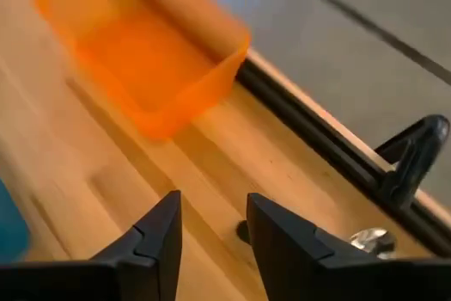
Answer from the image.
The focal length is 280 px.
to point at the silver spoon bowl seen at (367, 241) how must the gripper move in left right and up down
I need it in centimetres. Round it. Return JSON. Use signs: + is left and down. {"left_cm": -14, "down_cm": 9}
Tool tip moves 6 centimeters along its heading. Still short of the clamp seen at (418, 150) afterwards? Return JSON. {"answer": true}
Tell me which way, left or right, the TCP should go for the clamp seen at (418, 150). Return JSON. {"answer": "right"}
Compute the distance along the gripper's forward axis from the finger tips to the silver spoon bowl seen at (367, 241). I need it in centimetres. Round it. Return JSON. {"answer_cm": 10}
